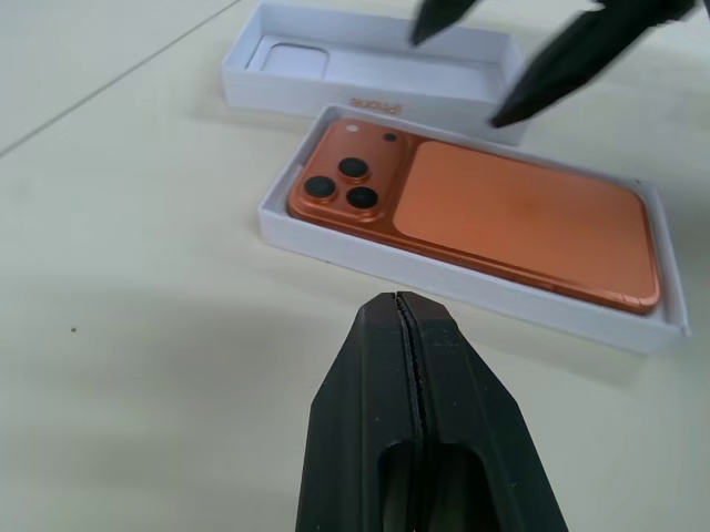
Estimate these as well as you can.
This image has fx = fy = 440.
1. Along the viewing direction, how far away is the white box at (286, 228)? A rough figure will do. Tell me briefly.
From the lens, the white box at (286, 228) is about 19 cm away.
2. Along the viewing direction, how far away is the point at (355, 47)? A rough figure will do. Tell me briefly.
From the lens, the point at (355, 47) is about 30 cm away.
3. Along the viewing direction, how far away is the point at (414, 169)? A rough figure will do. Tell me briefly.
From the lens, the point at (414, 169) is about 21 cm away.
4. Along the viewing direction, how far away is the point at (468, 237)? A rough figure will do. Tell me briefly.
From the lens, the point at (468, 237) is about 18 cm away.
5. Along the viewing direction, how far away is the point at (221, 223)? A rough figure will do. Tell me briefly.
From the lens, the point at (221, 223) is about 20 cm away.
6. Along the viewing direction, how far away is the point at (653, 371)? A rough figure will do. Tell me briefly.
From the lens, the point at (653, 371) is about 18 cm away.
